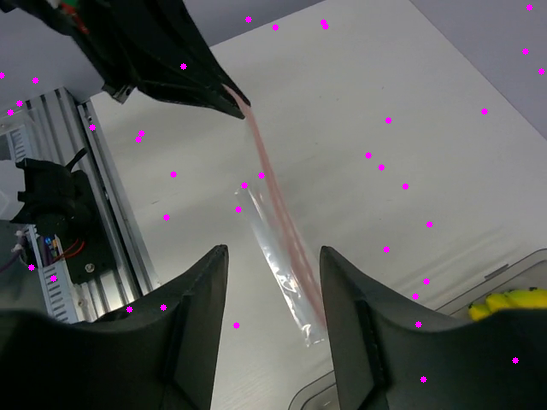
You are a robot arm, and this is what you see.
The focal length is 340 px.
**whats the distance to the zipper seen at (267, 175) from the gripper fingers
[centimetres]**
43.7 cm

